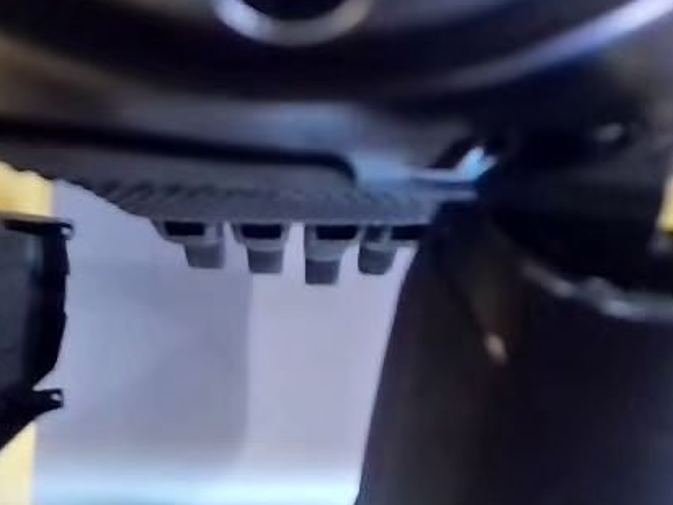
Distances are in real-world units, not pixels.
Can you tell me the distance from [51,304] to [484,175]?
38.8 centimetres

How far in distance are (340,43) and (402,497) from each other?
4.8 centimetres

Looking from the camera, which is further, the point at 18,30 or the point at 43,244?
the point at 43,244

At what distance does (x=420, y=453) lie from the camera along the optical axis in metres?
0.052

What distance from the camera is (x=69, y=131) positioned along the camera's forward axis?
0.170 ft

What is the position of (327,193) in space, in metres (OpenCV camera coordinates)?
(-0.001, -0.007, 0.064)

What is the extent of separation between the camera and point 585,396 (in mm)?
42

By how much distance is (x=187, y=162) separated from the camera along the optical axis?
56 millimetres

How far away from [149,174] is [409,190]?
3.1 cm

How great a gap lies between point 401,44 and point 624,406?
1.44 inches

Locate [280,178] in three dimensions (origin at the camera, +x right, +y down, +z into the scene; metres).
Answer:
(-0.007, -0.009, 0.059)

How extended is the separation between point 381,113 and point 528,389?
0.029m

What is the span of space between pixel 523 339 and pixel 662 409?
0.012m

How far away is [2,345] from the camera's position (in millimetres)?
283

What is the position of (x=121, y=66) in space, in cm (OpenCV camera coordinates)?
(-2.0, -1.7, 4.7)

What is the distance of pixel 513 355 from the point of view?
0.045 metres

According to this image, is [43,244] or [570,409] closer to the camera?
[570,409]

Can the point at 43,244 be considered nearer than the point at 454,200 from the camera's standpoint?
No

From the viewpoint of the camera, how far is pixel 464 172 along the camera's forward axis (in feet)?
0.183

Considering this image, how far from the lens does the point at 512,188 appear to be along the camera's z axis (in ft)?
0.175

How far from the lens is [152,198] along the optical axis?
6.5 centimetres
